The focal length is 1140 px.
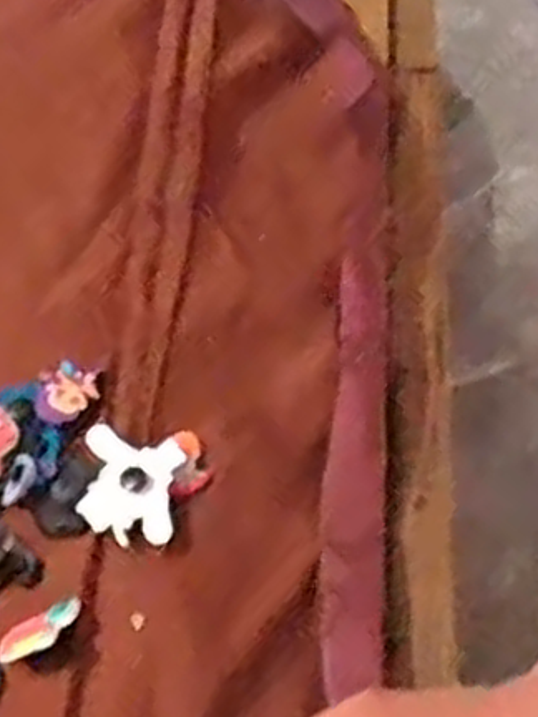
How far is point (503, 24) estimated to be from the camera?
144.4 centimetres

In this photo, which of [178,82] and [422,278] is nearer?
[422,278]

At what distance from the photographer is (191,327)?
497 mm

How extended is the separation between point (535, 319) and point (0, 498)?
0.770 meters

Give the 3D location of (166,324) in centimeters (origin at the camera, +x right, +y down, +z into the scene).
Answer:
(-4.4, -1.5, 50.0)

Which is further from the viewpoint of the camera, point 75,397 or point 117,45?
point 117,45

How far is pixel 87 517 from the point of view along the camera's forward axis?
0.444m

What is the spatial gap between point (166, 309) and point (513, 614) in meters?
0.674

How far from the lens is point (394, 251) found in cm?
50.9

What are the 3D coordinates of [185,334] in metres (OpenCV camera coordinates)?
(-0.036, -0.011, 0.496)

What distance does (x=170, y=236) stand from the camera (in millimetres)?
529

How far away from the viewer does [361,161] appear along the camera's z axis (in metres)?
0.537

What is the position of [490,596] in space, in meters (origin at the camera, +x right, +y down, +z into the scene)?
(0.208, 0.224, 1.071)

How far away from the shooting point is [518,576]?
42.16 inches

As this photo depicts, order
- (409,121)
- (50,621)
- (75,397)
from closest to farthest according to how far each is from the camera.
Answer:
(50,621) → (75,397) → (409,121)

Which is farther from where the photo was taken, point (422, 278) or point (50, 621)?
point (422, 278)

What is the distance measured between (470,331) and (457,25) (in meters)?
0.482

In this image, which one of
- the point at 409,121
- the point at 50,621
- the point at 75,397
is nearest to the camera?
the point at 50,621

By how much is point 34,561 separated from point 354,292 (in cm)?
16.6

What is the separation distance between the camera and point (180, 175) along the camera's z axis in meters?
0.546

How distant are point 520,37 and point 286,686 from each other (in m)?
1.204

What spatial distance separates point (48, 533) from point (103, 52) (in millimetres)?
275

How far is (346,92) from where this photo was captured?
1.811 ft
